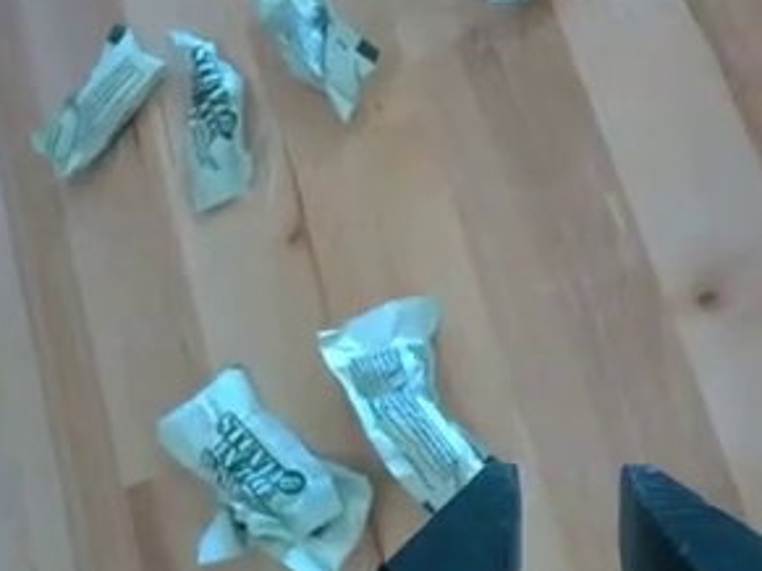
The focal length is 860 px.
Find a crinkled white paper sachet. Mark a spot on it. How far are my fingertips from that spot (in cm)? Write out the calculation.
Where the fingertips would meet: at (589, 509), depth ≈ 10.9 cm
Crinkled white paper sachet: at (95, 116), depth ≈ 26.9 cm
Ahead = object depth - fingertip depth = 26.9 - 10.9 = 16.0 cm
Right of the fingertips ≈ -14.1 cm
Down from the fingertips ≈ -9.7 cm
Distance = sqrt(ahead^2 + right^2 + down^2) = sqrt(16.0^2 + (-14.1)^2 + (-9.7)^2) = 23.4 cm
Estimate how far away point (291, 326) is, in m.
0.24
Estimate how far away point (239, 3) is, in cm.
26.2
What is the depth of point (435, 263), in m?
0.23
